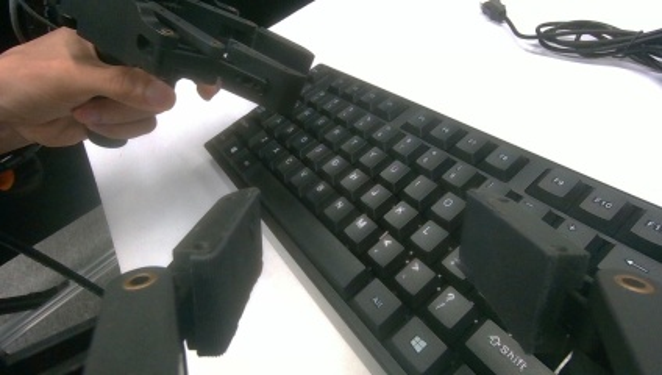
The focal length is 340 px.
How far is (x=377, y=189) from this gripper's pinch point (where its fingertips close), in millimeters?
77

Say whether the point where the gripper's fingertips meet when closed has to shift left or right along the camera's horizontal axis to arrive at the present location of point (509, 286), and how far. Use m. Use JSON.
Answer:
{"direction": "right", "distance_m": 0.032}

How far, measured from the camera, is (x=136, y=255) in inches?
9.40

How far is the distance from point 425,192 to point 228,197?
112 mm

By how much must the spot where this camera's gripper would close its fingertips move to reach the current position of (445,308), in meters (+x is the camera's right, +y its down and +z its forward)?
(0.037, 0.042, 0.023)

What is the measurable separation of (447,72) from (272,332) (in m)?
0.234

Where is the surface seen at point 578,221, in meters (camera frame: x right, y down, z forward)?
(0.109, 0.015, 0.147)

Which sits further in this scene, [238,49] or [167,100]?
[167,100]

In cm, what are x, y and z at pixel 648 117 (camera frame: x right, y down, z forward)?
(18.2, -4.0, 19.3)

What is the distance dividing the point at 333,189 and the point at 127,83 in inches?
5.09

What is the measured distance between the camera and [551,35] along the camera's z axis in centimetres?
25.4

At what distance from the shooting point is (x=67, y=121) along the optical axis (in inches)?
8.54

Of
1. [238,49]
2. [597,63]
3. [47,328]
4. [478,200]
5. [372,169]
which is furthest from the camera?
[47,328]

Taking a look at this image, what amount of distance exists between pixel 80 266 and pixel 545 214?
147.7 centimetres

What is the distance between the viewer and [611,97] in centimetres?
21.1

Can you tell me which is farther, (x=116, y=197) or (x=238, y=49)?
(x=116, y=197)

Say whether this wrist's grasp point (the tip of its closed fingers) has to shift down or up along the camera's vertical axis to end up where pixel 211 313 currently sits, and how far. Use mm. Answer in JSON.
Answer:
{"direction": "down", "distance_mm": 19}

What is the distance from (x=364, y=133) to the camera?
0.728 ft

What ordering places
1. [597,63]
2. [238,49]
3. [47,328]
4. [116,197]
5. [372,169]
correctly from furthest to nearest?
[47,328], [116,197], [597,63], [372,169], [238,49]

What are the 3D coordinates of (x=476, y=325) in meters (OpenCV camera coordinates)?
(0.056, 0.053, 0.130)

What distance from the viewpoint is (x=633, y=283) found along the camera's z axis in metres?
0.062

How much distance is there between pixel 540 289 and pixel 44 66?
0.816 feet

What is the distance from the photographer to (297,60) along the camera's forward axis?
22.5 cm

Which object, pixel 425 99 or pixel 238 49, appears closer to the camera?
pixel 238 49

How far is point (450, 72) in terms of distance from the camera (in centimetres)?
27.6

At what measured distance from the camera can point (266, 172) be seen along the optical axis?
22.8cm

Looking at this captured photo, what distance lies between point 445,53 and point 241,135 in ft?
0.622
